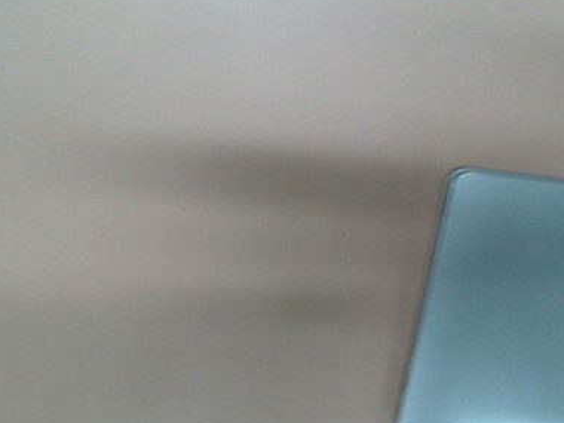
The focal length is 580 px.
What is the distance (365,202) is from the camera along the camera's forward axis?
1.240ft

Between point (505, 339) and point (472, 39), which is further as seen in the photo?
point (505, 339)

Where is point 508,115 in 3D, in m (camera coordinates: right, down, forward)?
(0.142, -0.060, 0.364)

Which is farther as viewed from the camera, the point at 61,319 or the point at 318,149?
the point at 61,319

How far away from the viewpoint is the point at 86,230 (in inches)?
14.95

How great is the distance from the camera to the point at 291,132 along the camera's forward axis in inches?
14.35

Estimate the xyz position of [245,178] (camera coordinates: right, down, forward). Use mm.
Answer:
(-23, -20, 372)

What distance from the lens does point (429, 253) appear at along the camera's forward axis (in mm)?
388

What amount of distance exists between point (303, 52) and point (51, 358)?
0.896ft

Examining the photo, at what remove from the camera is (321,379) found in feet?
1.357

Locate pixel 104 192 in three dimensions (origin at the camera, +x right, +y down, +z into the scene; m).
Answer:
(-0.115, -0.012, 0.373)

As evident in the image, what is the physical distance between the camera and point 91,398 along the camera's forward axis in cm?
41.5

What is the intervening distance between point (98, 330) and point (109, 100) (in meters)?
0.159

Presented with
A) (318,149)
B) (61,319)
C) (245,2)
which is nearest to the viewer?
(245,2)

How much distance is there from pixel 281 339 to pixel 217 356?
0.157 ft

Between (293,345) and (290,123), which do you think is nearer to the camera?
(290,123)

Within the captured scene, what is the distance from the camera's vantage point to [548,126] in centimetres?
36.6

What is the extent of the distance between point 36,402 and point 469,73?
377mm

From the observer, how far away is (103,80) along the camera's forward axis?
354mm

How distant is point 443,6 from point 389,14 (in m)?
0.032

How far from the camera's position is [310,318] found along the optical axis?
40.0 centimetres

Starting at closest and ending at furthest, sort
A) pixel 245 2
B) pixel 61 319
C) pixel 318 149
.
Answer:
pixel 245 2 < pixel 318 149 < pixel 61 319

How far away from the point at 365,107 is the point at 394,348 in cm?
17.1
